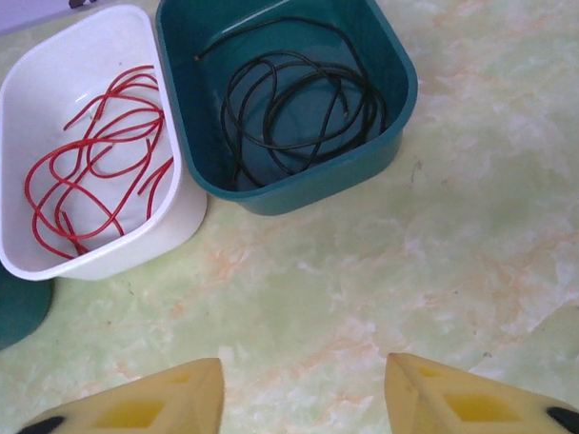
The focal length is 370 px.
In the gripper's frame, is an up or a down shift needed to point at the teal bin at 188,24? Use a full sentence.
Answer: For pointing at the teal bin at 188,24, the required vertical shift in the tool frame is up.
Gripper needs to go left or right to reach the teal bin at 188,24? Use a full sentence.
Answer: To line up with the teal bin at 188,24, the gripper must shift left.
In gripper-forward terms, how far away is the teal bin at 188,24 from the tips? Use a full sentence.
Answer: For the fingertips to be even with the teal bin at 188,24, the arm must advance 0.326 metres.
